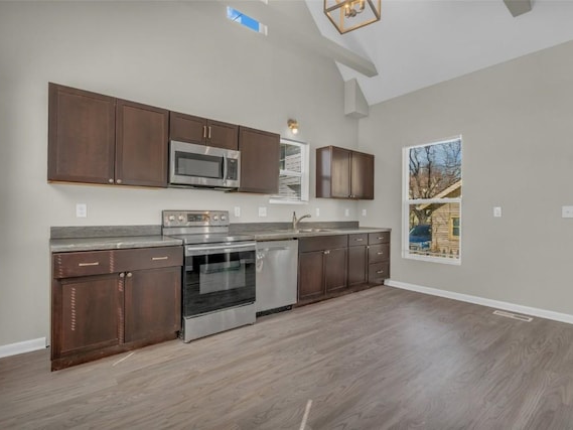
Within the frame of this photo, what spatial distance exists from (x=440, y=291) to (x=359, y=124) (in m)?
3.05

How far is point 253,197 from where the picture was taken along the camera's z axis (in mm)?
4014

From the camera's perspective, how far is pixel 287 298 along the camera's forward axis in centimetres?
363

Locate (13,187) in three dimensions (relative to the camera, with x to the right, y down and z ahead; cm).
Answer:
(-223, -22, 246)

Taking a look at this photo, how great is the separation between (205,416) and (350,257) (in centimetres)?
303

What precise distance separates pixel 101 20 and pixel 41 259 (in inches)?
88.7

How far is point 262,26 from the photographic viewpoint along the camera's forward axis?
4290 mm

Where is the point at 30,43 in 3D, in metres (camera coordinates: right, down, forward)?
(-2.14, -1.43, 2.52)

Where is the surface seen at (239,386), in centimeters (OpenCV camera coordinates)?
(-32, 116, 208)

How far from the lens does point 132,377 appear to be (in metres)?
2.15

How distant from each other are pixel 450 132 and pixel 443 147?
0.80 ft

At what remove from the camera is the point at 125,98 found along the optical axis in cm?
300

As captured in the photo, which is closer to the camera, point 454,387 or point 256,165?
point 454,387

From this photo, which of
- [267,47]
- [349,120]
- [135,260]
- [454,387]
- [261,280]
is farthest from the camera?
[349,120]

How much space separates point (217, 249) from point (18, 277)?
5.31 ft

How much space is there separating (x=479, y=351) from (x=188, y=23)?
436 centimetres

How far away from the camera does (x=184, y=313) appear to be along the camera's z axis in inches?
108

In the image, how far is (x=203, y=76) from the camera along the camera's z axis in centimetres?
356

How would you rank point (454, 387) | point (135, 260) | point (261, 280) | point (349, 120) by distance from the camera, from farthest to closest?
point (349, 120) > point (261, 280) > point (135, 260) > point (454, 387)

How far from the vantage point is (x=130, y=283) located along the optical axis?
97.4 inches

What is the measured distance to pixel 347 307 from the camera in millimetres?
3819

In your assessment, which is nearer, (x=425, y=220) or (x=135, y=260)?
(x=135, y=260)

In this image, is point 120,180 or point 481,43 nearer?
point 120,180
